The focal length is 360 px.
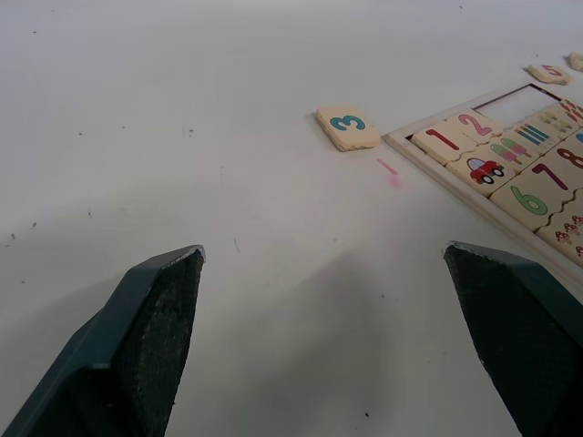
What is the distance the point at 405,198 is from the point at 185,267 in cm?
12.3

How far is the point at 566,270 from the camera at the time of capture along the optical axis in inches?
6.36

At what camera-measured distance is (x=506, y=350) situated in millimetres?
75

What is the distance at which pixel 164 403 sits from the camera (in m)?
0.072

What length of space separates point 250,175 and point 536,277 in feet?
0.395

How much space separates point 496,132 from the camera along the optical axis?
22.8 centimetres

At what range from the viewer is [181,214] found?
14.3 cm

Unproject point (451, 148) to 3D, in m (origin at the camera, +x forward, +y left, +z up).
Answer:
(0.204, -0.091, 0.040)

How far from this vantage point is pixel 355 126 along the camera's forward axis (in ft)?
0.670

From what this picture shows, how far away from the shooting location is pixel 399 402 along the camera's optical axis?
11.1 cm

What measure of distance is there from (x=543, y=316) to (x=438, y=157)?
0.486 feet

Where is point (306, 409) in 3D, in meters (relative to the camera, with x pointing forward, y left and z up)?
(0.105, -0.004, -0.056)

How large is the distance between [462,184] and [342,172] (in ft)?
0.214

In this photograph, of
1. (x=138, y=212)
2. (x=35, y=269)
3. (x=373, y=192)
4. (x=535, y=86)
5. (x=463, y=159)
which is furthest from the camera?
(x=535, y=86)

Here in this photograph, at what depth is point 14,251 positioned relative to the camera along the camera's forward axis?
119 millimetres

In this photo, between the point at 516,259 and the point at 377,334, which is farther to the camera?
the point at 377,334

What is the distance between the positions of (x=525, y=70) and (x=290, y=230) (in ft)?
1.062

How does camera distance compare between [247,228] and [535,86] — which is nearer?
[247,228]

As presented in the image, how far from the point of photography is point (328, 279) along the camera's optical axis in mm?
136

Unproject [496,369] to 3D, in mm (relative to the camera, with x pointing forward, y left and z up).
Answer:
(78, -45, -33)

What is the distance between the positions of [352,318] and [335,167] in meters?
0.082

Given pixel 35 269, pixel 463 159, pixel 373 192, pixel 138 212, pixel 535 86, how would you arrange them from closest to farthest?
pixel 35 269, pixel 138 212, pixel 373 192, pixel 463 159, pixel 535 86

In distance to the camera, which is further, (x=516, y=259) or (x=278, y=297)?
(x=278, y=297)
